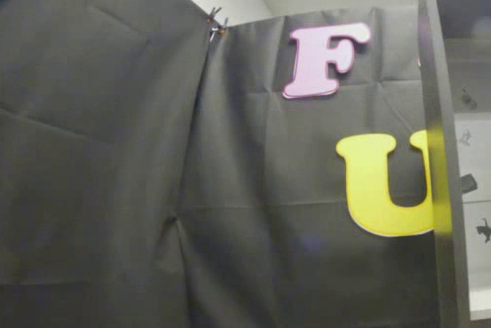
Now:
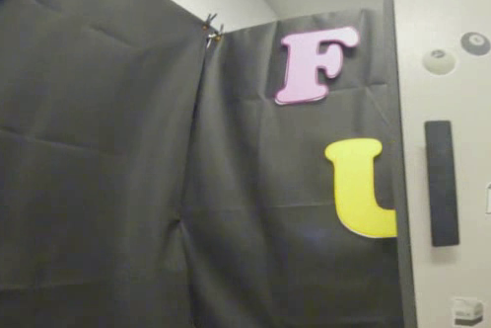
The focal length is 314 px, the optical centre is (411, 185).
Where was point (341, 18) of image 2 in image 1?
[351, 14]
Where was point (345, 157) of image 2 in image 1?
[358, 153]
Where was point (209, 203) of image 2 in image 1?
[209, 199]
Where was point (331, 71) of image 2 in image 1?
[342, 66]
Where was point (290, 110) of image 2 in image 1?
[298, 104]
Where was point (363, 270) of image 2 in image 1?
[375, 271]
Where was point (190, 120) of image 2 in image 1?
[191, 112]
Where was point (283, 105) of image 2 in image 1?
[291, 99]
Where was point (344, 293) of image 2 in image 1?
[356, 296]
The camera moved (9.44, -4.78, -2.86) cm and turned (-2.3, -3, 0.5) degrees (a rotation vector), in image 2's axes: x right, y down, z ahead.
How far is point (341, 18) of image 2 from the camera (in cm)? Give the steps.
Match in image 1: (351, 14)
Lens distortion: too large to triangulate
Estimated depth ~ 113.3 cm
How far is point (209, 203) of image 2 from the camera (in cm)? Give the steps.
Match in image 1: (209, 199)
Lens distortion: too large to triangulate
Estimated depth ~ 91.0 cm
